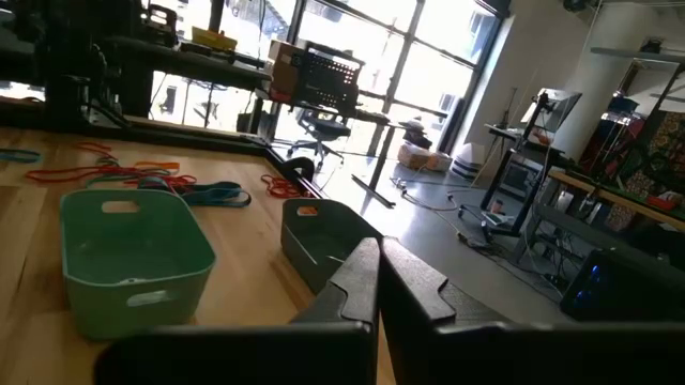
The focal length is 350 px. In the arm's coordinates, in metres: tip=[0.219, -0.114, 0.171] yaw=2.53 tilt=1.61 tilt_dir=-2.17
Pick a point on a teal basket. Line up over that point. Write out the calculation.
Teal basket: at (139, 257)
Going straight down, the gripper lands: below the image
Gap right in the image ≈ -0.178 m
Gap up in the image ≈ 0.215 m
Image right, in the arm's axes = (cos(yaw), sin(yaw)) = (cos(2.53), sin(2.53)) = (-0.819, 0.574)
Image up, in the arm's axes = (-sin(yaw), cos(yaw)) = (-0.574, -0.819)
Move = gap right × image right + gap up × image up = -0.178 × (-0.819, 0.574) + 0.215 × (-0.574, -0.819) = (0.022, -0.278) m
New position = tip + move = (0.219, -0.114) + (0.022, -0.278) = (0.241, -0.392) m
Length of the move = √(0.022² + (-0.278)²) = 0.279 m
Lined up before moving (within 0.02 m)? 0.279 ≥ 0.02, so no
